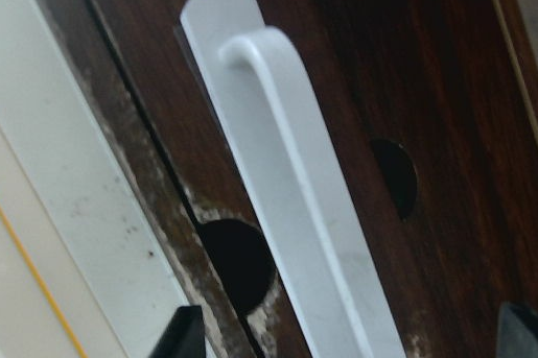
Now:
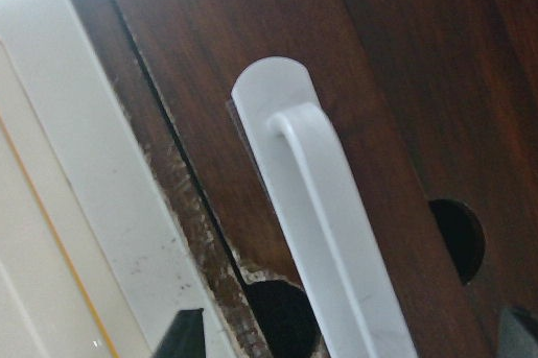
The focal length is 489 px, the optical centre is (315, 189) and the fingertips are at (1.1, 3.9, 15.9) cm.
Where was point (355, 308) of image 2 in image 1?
[322, 233]
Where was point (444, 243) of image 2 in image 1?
[385, 180]
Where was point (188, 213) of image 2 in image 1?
[135, 147]
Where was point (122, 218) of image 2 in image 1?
[57, 154]
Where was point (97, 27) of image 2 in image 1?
out of view
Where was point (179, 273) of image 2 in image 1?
[124, 216]
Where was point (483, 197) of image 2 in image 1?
[414, 139]
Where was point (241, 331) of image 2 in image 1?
[196, 273]
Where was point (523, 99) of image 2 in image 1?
[445, 48]
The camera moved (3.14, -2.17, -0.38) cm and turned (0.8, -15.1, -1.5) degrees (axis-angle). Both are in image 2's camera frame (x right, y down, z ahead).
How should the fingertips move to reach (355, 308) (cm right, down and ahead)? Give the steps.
Match in image 1: (322, 233)
Lens distortion: small
Without the rotation = (322, 233) rotated by (-0.8, 15.1, 1.5) degrees = (453, 244)
Disparity in x = 453 - 355 = 98 px
Pixels from centre = 453 - 315 = 138 px
Depth = (focal length × move right - pixels from centre × move ahead) / disparity = (489 × 3.14 - 138 × (-0.38)) / 98 = (1535.46 - (-52.44)) / 98 = 1587.9 / 98 = 16.2 cm
Right of the camera = (x - centre x) × depth / focal length = (355 - 315) × 16.2 / 489 = 1.3 cm
Down from the camera = (y - centre y) × depth / focal length = (308 - 189) × 16.2 / 489 = 3.9 cm
Offset = (right, down, depth) - fingertips = (1.3, 3.9, 16.2) - (1.1, 3.9, 15.9) = (0.2, 0.0, 0.3) cm
Between the fingers? yes
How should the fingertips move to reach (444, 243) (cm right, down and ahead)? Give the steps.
Match in image 1: (385, 180)
Lens distortion: small
Without the rotation = (385, 180) rotated by (-0.8, 15.1, 1.5) degrees = (525, 190)
Disparity in x = 525 - 444 = 81 px
Pixels from centre = 525 - 315 = 210 px
Depth = (focal length × move right - pixels from centre × move ahead) / disparity = (489 × 3.14 - 210 × (-0.38)) / 81 = (1535.46 - (-79.8)) / 81 = 1615.26 / 81 = 19.9 cm
Right of the camera = (x - centre x) × depth / focal length = (444 - 315) × 19.9 / 489 = 5.2 cm
Down from the camera = (y - centre y) × depth / focal length = (243 - 189) × 19.9 / 489 = 2.2 cm
Offset = (right, down, depth) - fingertips = (5.2, 2.2, 19.9) - (1.1, 3.9, 15.9) = (4.1, -1.7, 4.0) cm
Between the fingers? no
